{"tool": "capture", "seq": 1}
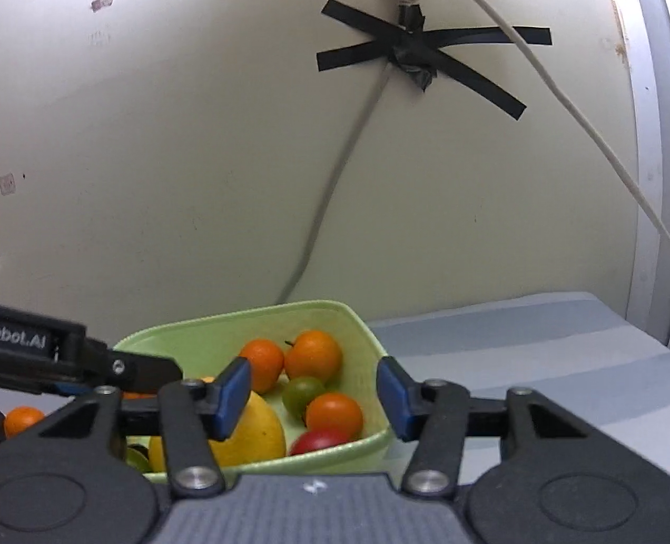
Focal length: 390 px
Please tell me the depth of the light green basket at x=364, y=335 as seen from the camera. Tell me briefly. Depth: 223 millimetres.
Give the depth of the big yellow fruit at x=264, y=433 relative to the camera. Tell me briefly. The camera is 151 millimetres from the big yellow fruit at x=264, y=433.
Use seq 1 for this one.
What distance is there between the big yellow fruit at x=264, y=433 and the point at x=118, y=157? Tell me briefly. Roughly 338 millimetres.
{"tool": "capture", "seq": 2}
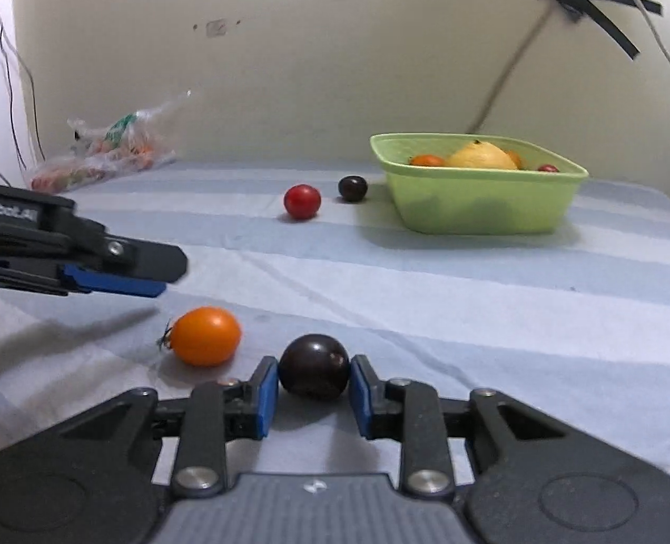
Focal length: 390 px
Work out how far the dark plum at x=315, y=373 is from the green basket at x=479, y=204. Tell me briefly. roughly 182 millimetres
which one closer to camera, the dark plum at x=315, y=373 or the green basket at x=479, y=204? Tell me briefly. The dark plum sits closer.
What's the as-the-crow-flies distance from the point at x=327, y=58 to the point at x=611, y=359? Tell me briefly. 478 millimetres
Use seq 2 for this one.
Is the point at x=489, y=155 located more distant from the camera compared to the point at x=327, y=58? No.
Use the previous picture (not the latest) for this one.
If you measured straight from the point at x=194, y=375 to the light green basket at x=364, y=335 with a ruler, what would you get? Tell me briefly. About 143 millimetres.
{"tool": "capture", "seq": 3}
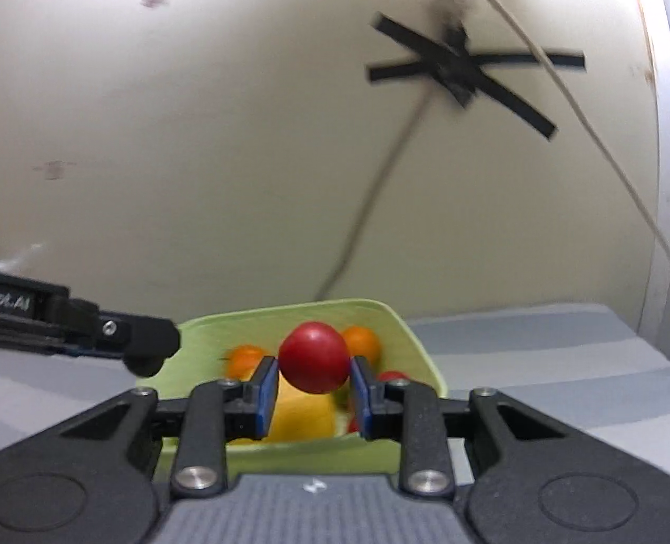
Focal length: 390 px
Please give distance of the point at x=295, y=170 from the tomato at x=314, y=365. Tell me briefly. Somewhere around 276 millimetres.
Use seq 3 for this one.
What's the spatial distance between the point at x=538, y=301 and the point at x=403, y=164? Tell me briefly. roughly 210 millimetres
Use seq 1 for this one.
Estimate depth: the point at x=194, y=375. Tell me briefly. 278 millimetres from the camera.
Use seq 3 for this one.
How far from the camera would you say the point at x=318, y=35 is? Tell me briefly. 320 millimetres.
